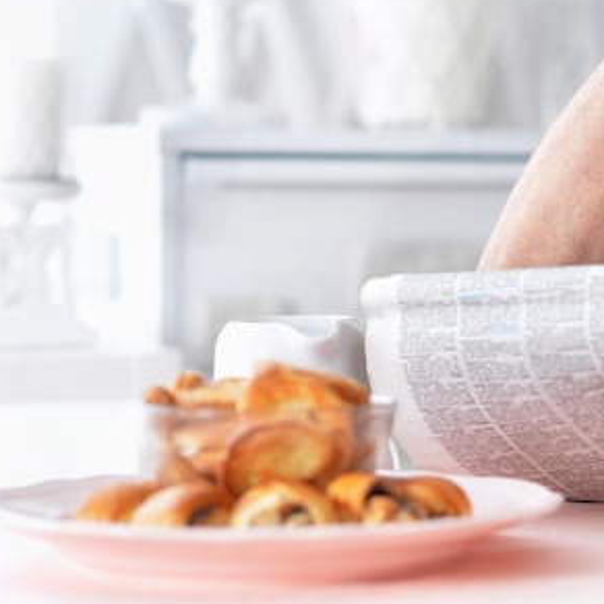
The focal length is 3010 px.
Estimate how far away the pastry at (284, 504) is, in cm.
146.1
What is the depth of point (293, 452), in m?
1.472
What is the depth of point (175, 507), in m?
1.471
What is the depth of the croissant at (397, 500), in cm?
148.2
